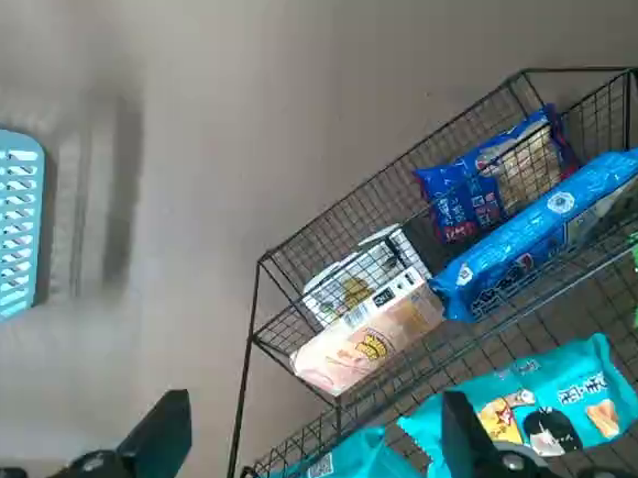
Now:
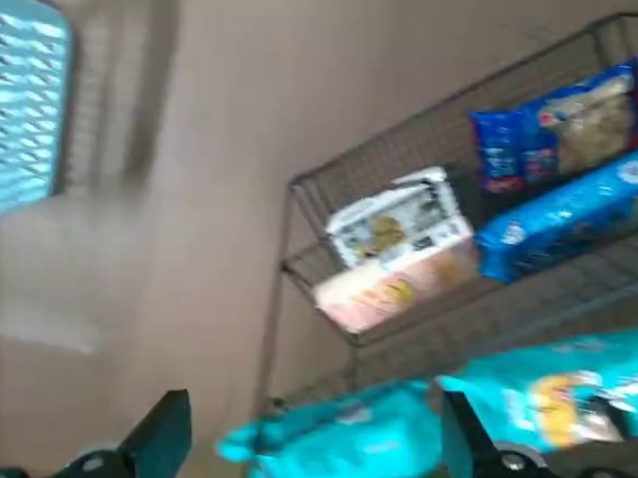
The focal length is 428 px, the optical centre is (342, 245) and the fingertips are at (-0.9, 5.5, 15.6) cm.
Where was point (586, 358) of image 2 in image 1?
[522, 379]
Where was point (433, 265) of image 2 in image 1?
[397, 316]
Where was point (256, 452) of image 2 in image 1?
out of view
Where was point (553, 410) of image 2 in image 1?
[499, 434]
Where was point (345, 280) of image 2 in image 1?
[317, 343]
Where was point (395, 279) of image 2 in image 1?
[363, 335]
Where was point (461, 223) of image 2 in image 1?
[415, 271]
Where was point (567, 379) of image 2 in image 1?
[506, 402]
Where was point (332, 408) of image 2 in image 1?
[299, 466]
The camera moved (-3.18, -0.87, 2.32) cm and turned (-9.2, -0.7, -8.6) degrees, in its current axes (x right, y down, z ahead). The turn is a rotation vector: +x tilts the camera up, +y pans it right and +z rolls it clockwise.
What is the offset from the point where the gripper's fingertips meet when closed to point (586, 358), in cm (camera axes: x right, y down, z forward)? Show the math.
Same point in image 1: (522, 379)
Lens distortion: small
Corrected for the turn = (522, 379) rotated by (9.2, 0.7, 8.6) degrees = (504, 332)
Shift in x = 504 - 586 = -82 px
Pixels from centre = 504 - 342 = 162 px
Depth = (focal length × move right - pixels from centre × move ahead) / shift = (428 × (-3.18) - 162 × 2.32) / (-82) = (-1361.04 - 375.84) / (-82) = -1736.88 / (-82) = 21.2 cm
Right of the camera ≈ 12.2 cm
Down from the camera ≈ 5.7 cm
Offset = (right, down, depth) - fingertips = (12.2, 5.7, 21.2) - (-0.9, 5.5, 15.6) = (13.1, 0.2, 5.6) cm
If I closed now, would that point be between the fingertips? no
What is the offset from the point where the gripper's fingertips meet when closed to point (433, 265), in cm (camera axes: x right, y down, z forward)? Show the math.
Same point in image 1: (397, 316)
Lens distortion: small
Corrected for the turn = (397, 316) rotated by (9.2, 0.7, 8.6) degrees = (395, 255)
Shift in x = 395 - 433 = -38 px
Pixels from centre = 395 - 342 = 53 px
Depth = (focal length × move right - pixels from centre × move ahead) / shift = (428 × (-3.18) - 53 × 2.32) / (-38) = (-1361.04 - 122.96) / (-38) = -1484 / (-38) = 39.1 cm
Right of the camera = (x - centre x) × depth / focal length = (433 - 342) × 39.1 / 428 = 8.3 cm
Down from the camera = (y - centre y) × depth / focal length = (265 - 245) × 39.1 / 428 = 1.8 cm
Offset = (right, down, depth) - fingertips = (8.3, 1.8, 39.1) - (-0.9, 5.5, 15.6) = (9.2, -3.7, 23.5) cm
If I closed now, would that point be between the fingertips? no
